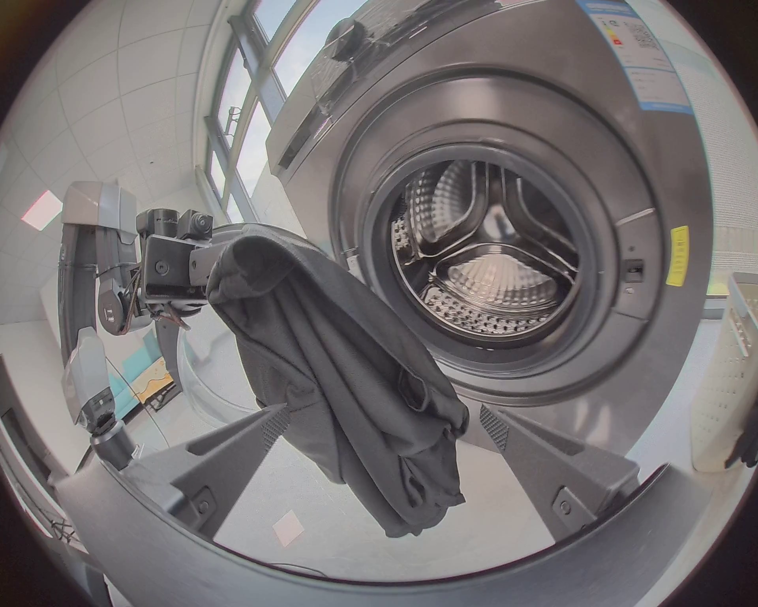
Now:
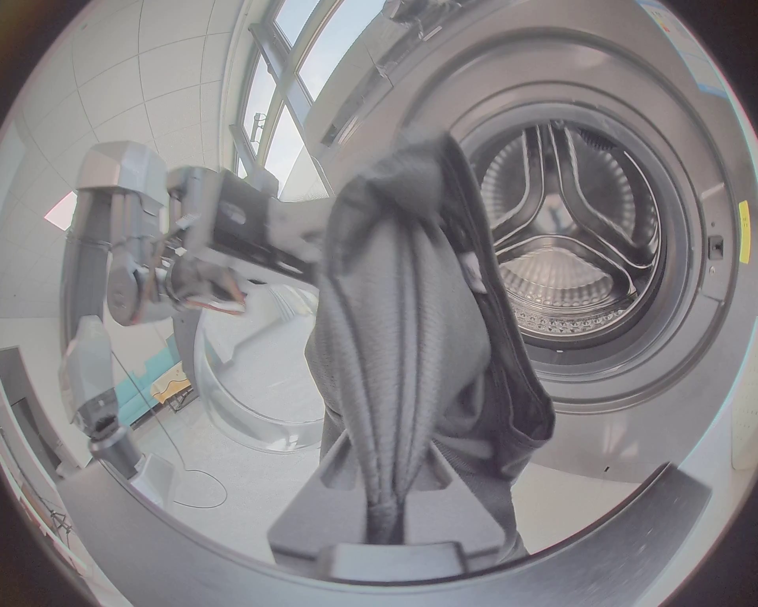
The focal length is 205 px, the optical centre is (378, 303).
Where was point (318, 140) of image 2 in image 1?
[276, 161]
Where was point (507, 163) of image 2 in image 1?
[461, 174]
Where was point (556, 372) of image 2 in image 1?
[480, 369]
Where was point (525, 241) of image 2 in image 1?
[472, 247]
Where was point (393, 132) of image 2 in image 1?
[335, 164]
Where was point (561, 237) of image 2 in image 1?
[504, 245]
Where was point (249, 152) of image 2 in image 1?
[223, 145]
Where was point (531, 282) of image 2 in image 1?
[478, 284]
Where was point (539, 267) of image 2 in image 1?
[485, 271]
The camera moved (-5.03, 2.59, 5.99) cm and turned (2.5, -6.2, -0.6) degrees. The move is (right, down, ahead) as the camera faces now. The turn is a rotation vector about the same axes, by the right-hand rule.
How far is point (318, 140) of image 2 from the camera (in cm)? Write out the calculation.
In image 1: (276, 161)
Lens distortion: too large to triangulate
Estimated depth ≈ 28.7 cm
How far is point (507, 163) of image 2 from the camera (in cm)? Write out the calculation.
In image 1: (461, 174)
Lens distortion: too large to triangulate
Estimated depth ≈ 35.6 cm
